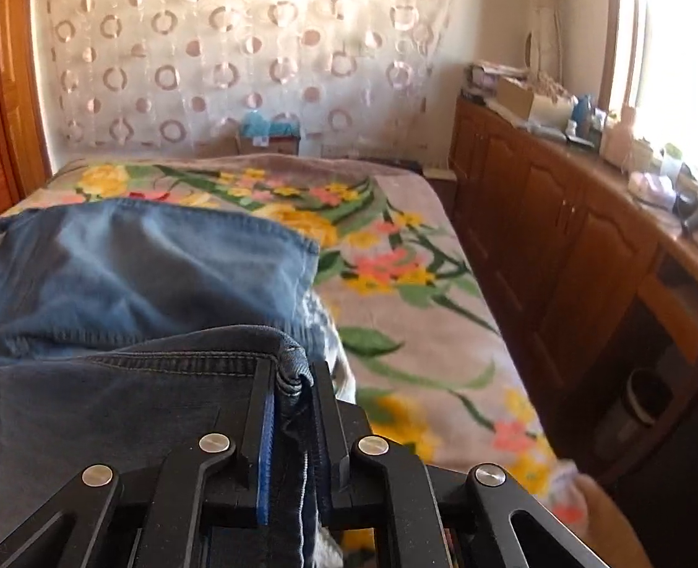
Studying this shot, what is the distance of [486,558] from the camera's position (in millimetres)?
49

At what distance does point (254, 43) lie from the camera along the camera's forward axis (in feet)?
5.376

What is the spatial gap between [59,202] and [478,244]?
180.4 cm

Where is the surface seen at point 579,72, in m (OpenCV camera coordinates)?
(1.131, -0.951, 1.351)

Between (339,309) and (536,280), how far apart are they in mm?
935

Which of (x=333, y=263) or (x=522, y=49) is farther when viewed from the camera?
(x=522, y=49)

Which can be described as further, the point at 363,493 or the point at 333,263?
the point at 333,263

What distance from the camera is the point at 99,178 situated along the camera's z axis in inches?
43.63

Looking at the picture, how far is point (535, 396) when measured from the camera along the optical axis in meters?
1.273

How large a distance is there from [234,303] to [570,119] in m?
1.612

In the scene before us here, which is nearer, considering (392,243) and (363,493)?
(363,493)

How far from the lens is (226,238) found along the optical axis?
0.379 metres

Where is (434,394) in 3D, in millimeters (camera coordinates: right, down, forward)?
(141, 177, 589)

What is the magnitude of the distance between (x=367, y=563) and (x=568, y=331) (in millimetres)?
1050

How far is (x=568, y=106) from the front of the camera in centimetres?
128.7

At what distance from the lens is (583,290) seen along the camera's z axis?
3.444 ft

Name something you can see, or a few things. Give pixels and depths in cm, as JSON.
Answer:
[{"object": "cluttered wooden cabinet", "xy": [578, 244], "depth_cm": 107.7}, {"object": "flowered blanket", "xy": [393, 293], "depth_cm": 81.0}, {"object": "jeans", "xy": [52, 387], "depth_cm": 17.6}]

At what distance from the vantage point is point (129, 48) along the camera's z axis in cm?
151.0
